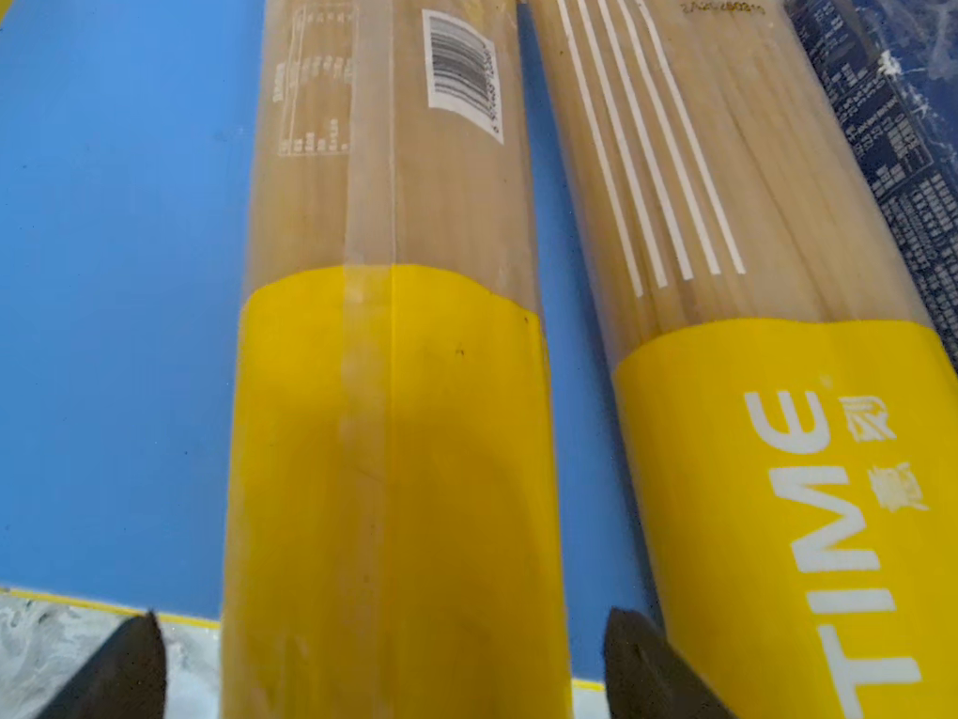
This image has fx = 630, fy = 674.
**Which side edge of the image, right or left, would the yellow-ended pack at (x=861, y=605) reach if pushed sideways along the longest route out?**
left

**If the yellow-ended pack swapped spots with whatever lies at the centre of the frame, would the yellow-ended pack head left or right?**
left

